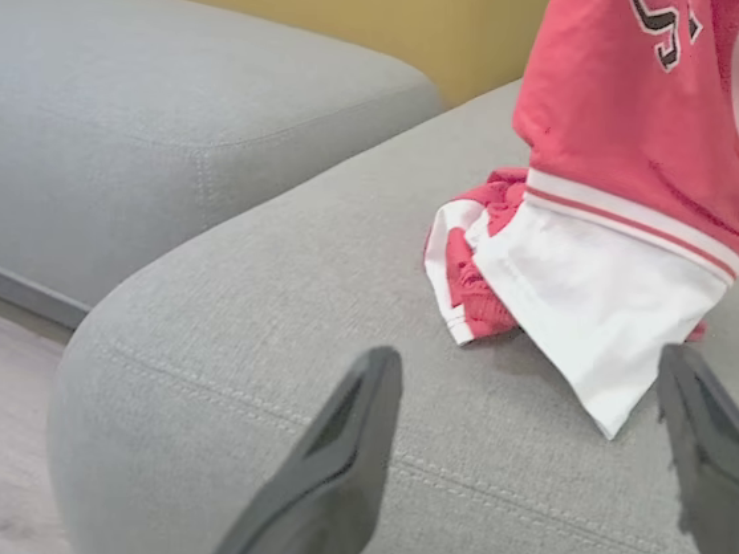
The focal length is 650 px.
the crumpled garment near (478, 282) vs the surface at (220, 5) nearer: The crumpled garment near (478, 282)
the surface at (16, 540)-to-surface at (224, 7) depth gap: 0.600 m
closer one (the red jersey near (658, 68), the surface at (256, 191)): The red jersey near (658, 68)
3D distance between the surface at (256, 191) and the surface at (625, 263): 0.499 m
